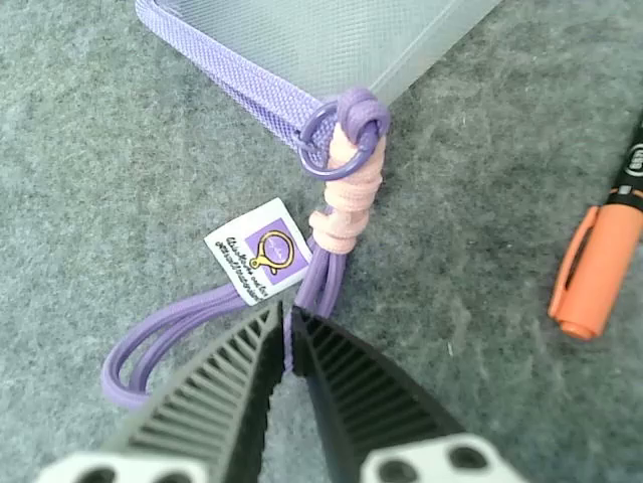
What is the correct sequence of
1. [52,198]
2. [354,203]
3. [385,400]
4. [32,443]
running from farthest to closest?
[52,198]
[32,443]
[354,203]
[385,400]

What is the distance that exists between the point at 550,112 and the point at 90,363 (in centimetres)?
18.5

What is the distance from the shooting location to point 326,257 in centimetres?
14.8

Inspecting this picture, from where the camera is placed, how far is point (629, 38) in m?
0.158

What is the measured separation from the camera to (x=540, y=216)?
0.149m

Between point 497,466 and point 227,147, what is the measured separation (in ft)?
0.467

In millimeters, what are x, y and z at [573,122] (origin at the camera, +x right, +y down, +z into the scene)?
(86, -41, 155)

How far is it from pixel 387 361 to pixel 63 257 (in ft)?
0.453

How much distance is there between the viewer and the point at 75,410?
0.530ft

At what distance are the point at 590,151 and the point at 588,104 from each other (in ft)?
0.057

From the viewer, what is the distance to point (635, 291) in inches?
5.45

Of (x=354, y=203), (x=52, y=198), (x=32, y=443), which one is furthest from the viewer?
(x=52, y=198)

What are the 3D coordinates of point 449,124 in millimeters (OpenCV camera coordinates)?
(46, -42, 162)

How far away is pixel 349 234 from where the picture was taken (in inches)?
5.57

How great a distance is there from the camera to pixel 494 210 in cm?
15.2

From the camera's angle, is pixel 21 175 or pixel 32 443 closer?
pixel 32 443

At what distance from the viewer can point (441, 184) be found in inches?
6.20

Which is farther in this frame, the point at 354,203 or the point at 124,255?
the point at 124,255

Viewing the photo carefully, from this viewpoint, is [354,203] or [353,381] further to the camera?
[354,203]

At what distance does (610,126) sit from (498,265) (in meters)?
0.060

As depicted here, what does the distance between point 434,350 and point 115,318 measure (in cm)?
11.4

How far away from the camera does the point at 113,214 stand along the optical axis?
0.585 feet

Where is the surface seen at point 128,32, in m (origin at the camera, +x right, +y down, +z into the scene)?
(-0.084, -0.092, 0.200)
